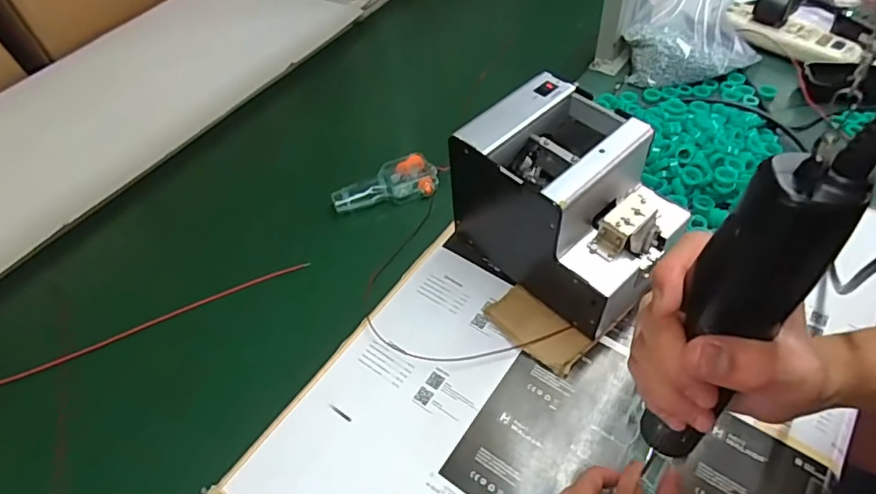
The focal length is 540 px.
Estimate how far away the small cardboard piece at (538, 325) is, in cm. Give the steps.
Edge pixels: (497, 300), (576, 361)
Real size ~ 9.5 cm
Size in pixels = sqrt((576 - 497)**2 + (361 - 300)**2) = 100 px
Depth = focal length * real size / size in pixels = 540 * 9.5 / 100 = 51.3 cm
